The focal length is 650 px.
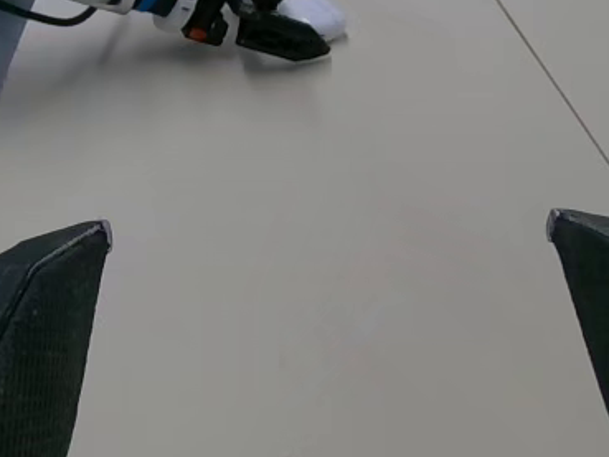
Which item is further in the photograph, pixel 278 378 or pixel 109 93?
pixel 109 93

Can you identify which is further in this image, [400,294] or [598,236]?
[400,294]

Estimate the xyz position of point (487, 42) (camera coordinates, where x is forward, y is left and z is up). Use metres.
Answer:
(0.519, -0.149, 0.151)

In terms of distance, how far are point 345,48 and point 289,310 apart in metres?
0.255

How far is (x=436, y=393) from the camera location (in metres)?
0.296

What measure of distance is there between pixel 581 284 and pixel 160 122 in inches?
13.89

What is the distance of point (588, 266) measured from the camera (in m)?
0.095

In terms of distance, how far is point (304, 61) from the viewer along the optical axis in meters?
0.476

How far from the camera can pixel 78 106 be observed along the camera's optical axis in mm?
417

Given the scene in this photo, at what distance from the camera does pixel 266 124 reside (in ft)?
1.392

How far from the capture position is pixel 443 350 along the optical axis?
1.026ft

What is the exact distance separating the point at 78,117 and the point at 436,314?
0.834ft

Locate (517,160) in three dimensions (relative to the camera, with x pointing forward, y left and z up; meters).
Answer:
(0.419, -0.137, 0.044)

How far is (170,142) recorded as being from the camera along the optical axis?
0.403 meters

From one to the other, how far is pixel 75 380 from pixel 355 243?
27.4cm

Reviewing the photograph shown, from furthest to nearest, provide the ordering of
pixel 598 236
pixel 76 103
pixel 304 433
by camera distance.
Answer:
pixel 76 103
pixel 304 433
pixel 598 236

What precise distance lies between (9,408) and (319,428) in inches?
8.94

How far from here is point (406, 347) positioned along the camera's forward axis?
0.311 m

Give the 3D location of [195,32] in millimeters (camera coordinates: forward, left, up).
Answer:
(432, 75, 135)

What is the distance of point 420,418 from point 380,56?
29.7 centimetres

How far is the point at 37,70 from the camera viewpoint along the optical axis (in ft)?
1.433

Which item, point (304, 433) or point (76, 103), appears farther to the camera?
point (76, 103)

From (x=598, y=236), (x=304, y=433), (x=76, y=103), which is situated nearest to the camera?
(x=598, y=236)
